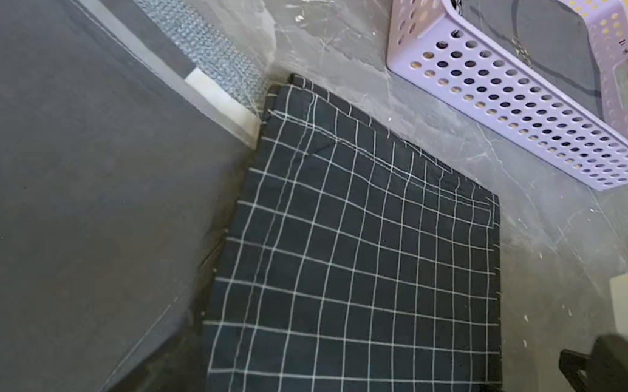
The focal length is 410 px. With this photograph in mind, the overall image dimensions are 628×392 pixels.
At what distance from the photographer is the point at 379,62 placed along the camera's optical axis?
31.2cm

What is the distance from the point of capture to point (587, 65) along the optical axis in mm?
393

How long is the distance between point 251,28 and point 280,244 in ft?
0.435

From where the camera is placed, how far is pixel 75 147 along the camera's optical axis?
205mm

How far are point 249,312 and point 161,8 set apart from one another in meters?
0.165

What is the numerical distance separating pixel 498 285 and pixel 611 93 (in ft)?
1.041

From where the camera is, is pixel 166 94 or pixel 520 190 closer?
pixel 166 94

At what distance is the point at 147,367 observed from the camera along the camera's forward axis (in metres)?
0.097

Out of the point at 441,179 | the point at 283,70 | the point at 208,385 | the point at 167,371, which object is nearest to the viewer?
the point at 167,371

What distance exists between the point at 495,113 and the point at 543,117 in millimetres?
42

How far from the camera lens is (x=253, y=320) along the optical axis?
216mm

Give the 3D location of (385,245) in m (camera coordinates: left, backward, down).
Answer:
(-0.048, -0.265, 0.029)

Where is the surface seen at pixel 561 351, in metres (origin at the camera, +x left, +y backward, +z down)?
(-0.194, -0.310, 0.114)

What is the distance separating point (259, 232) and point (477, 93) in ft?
0.679

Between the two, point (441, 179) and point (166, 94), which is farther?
point (441, 179)

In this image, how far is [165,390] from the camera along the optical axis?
10.1 cm

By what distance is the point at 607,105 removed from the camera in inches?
17.21

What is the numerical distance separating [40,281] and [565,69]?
1.453 feet

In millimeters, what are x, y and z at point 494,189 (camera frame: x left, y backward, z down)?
(-159, -341, -5)

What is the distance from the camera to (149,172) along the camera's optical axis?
217 millimetres

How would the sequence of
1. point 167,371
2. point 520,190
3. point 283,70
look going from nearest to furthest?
point 167,371
point 283,70
point 520,190

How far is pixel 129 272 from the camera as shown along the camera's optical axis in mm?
204
